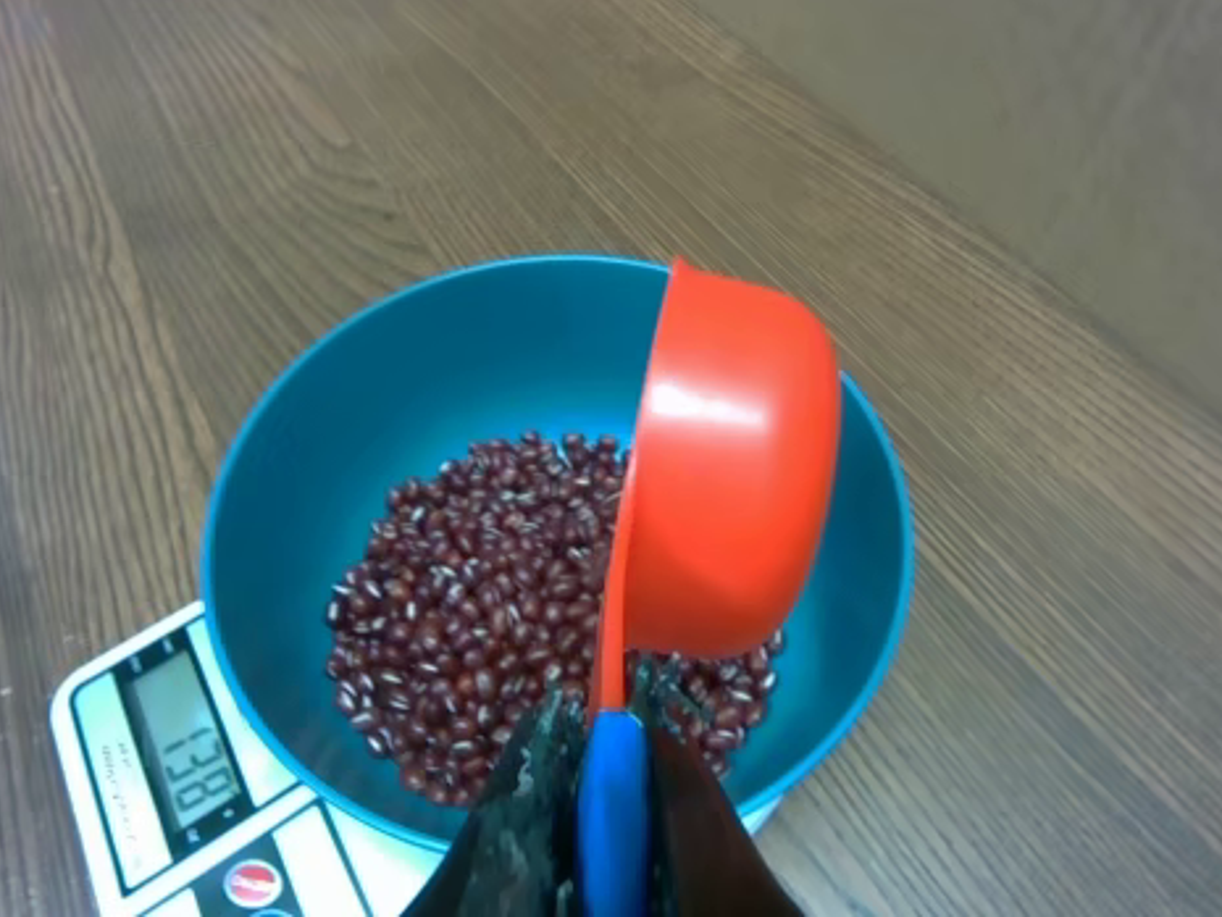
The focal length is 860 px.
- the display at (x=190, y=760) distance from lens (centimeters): 25
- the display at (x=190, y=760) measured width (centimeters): 2
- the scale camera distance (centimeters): 24
